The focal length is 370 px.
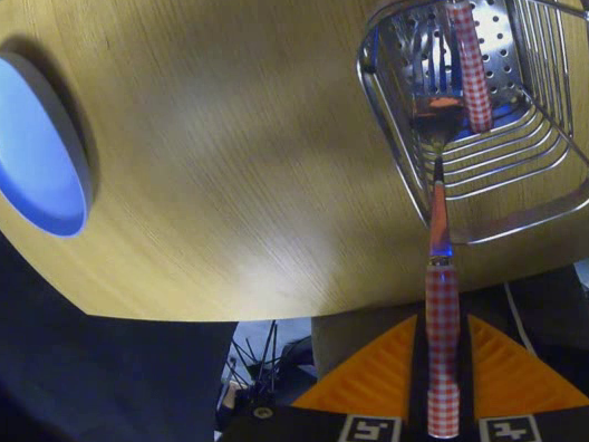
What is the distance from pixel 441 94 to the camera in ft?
0.552

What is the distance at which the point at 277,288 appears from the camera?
1.176ft

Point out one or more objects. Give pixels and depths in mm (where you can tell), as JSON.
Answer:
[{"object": "wooden table", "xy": [225, 92], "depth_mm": 209}, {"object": "fork", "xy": [442, 279]}, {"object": "wire cutlery holder", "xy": [554, 92]}, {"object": "blue plate", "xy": [29, 146]}]

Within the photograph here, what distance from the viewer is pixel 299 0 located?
0.159m

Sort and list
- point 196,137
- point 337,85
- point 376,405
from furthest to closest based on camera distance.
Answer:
point 196,137 > point 337,85 > point 376,405

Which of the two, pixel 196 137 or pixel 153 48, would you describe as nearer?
pixel 153 48

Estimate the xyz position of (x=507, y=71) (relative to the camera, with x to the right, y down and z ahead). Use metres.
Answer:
(0.109, -0.092, 0.156)

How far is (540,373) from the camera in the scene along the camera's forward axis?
0.083 meters

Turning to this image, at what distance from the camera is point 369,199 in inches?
9.92

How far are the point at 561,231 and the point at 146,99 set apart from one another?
1.132ft

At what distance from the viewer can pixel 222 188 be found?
0.883 ft

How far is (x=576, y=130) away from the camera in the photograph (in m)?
0.176

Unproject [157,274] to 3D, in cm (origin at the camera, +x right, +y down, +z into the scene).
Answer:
(-15.8, 6.9, 38.6)

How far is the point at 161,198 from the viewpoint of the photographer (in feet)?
0.961

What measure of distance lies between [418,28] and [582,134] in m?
0.141

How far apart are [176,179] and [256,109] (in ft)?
0.319

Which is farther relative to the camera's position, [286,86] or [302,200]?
[302,200]

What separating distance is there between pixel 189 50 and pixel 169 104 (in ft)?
0.146
